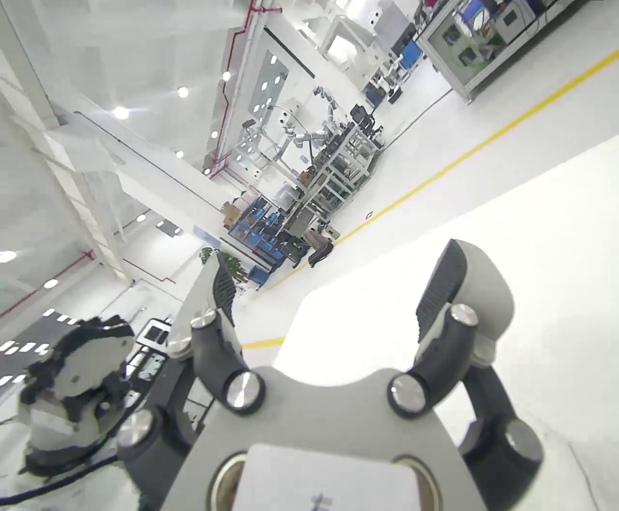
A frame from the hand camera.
**how far away is the spot at pixel [176, 164] from the camera in this shot
[cm] Digits only.**
451

**Give me the depth of the spot at pixel [438, 204]. [cm] Digits only.**
182

**Guess how far the spot at pixel [508, 183] is from the lens. [cm] Digits only.**
136

**Please compute the straight-line distance between the spot at pixel [330, 35] and the spot at pixel [95, 144]. [cm] Digits only.**
546

**Please estimate how far the spot at pixel [438, 204] lies from the spot at pixel [272, 215]. [cm] Digits only.**
384

**Distance of the spot at pixel [272, 215] from the lens, in cm? Digits only.**
495

**Work out whether the spot at pixel [145, 156] or the spot at pixel [95, 144] is the more distant one.**
spot at pixel [145, 156]

